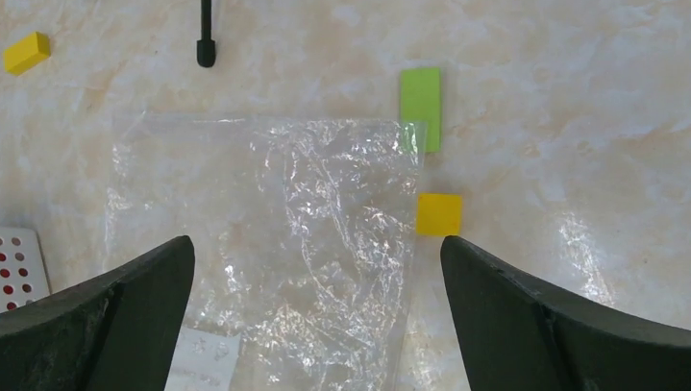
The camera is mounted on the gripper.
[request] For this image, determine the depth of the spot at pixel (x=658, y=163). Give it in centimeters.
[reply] 24.0 centimeters
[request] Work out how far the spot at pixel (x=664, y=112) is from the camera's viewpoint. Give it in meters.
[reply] 0.242 meters
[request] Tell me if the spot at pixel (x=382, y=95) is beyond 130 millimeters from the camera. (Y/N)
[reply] Y
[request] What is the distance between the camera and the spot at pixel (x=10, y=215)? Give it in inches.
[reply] 15.6 inches
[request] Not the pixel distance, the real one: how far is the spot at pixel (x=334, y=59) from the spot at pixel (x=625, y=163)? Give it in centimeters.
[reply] 19.9 centimeters
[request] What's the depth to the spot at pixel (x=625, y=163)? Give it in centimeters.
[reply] 24.5 centimeters
